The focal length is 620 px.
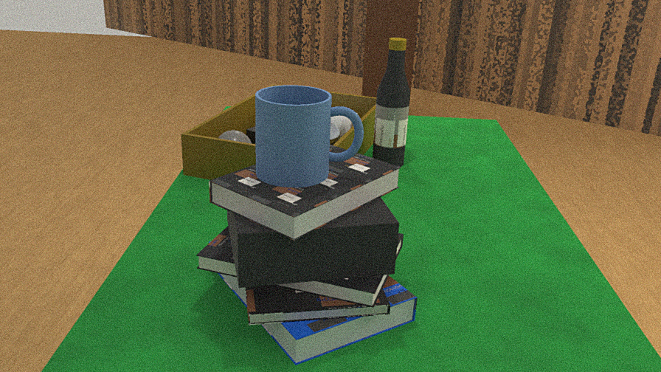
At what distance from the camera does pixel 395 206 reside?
994 mm

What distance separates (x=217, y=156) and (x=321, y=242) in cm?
44.7

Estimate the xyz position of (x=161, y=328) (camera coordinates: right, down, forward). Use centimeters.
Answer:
(-18.5, 15.7, 67.9)

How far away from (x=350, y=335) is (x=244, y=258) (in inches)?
5.63

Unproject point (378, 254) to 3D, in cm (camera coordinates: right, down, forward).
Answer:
(5.2, 7.4, 66.7)

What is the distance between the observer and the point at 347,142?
42.39 inches

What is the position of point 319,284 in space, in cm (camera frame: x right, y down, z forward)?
(-1.2, 10.6, 66.7)

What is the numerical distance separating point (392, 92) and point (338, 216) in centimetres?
48.1

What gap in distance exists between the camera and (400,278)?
0.794 meters

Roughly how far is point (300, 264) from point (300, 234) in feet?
0.154

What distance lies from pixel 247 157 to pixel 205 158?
0.080 metres

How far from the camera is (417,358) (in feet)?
2.134

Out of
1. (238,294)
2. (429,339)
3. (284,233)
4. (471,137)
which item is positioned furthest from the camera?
(471,137)

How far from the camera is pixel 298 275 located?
655mm

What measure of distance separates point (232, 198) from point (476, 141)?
77.6cm

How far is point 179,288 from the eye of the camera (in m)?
0.752

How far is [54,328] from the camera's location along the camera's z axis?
5.648 feet

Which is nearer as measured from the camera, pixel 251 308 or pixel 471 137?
pixel 251 308

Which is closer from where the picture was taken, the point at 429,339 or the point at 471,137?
the point at 429,339

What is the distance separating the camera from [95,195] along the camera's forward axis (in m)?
2.523

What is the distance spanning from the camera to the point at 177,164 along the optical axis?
9.405ft

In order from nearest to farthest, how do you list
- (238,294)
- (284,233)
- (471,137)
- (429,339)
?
(284,233) < (429,339) < (238,294) < (471,137)
